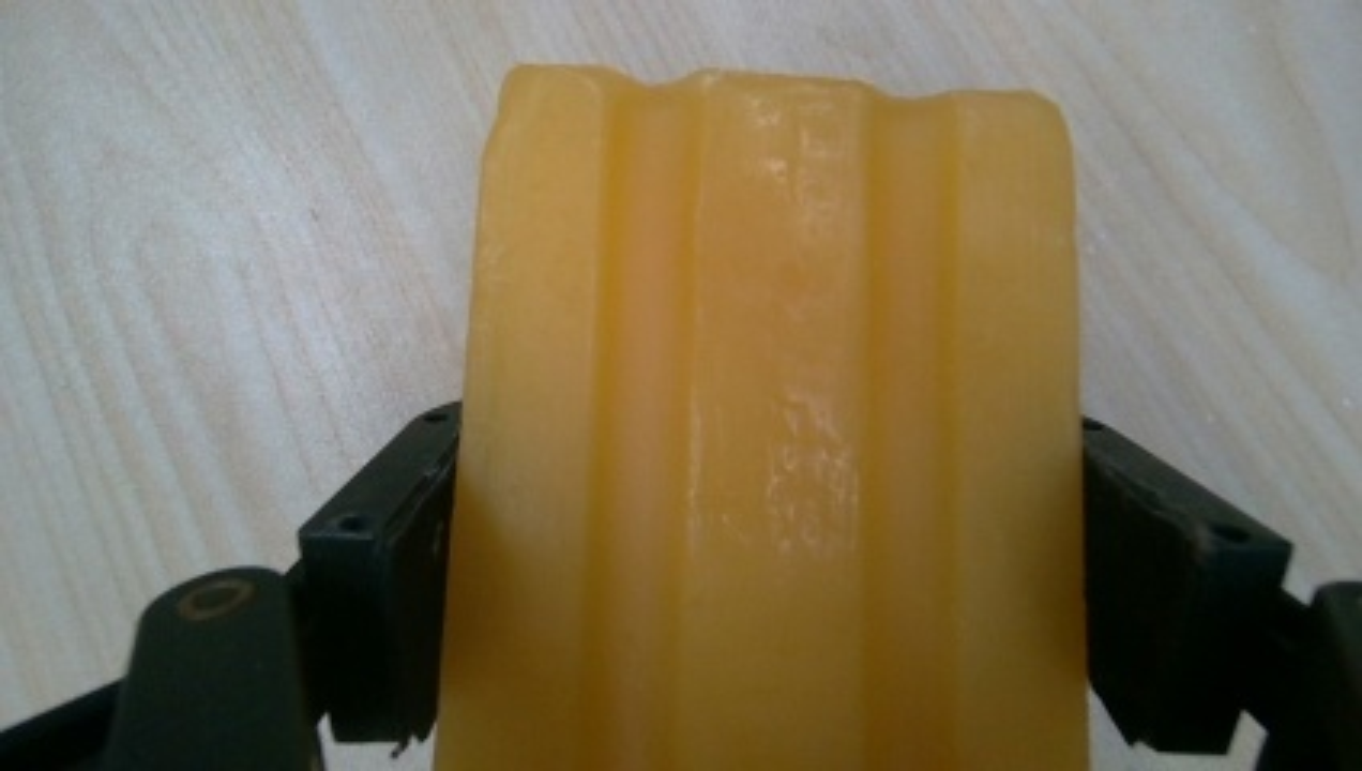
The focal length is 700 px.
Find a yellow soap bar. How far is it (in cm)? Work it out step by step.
Location: (772, 422)
Opposite edges: (464, 417), (1077, 417)
Size in the image = 1077 − 464 = 613 px
Real size ≈ 6.4 cm
Depth = focal length × real size ÷ size in the image = 700 × 6.4 ÷ 613 = 7.3 cm
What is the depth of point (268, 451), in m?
0.107
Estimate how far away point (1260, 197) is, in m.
0.115
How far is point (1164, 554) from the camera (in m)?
0.065
